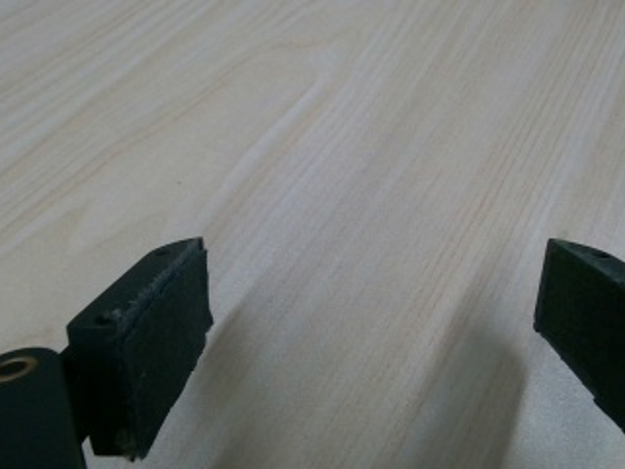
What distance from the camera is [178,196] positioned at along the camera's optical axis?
0.131 meters

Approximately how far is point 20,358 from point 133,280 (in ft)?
0.063

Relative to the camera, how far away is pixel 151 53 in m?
0.163

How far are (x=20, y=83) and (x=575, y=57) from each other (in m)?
0.206

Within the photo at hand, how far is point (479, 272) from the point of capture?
116 mm

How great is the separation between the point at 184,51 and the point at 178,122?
0.036 m

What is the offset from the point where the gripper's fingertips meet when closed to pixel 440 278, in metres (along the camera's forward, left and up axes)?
(0.003, -0.019, -0.005)

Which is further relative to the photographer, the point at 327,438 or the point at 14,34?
the point at 14,34

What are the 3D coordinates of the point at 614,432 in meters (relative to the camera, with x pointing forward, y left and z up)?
(0.095, -0.071, -0.047)

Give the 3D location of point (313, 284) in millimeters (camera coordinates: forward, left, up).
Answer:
(116, 0, -14)

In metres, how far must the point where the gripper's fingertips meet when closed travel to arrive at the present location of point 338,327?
0.019

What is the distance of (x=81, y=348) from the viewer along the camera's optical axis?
0.063 meters

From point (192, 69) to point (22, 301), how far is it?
9.5 centimetres

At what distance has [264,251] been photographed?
4.78 inches

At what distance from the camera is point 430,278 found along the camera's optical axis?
0.379 ft

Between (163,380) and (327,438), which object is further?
(327,438)

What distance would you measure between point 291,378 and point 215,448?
0.075ft

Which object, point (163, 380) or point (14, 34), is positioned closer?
point (163, 380)

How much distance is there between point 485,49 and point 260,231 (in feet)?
0.371

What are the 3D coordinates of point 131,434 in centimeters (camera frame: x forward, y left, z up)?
(6.6, 2.7, -3.1)

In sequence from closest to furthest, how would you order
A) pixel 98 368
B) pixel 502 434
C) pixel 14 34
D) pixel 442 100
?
pixel 98 368 → pixel 502 434 → pixel 442 100 → pixel 14 34

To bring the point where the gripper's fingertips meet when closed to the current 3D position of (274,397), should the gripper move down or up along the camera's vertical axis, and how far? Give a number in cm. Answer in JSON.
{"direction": "down", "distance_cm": 3.2}

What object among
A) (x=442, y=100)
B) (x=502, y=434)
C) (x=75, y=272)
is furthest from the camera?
(x=442, y=100)

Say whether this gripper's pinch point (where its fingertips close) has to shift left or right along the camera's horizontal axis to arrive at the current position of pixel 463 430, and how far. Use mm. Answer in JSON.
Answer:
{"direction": "right", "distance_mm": 20}

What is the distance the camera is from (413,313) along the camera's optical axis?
0.111 m

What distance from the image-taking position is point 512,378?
102mm

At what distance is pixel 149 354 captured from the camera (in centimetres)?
7.0
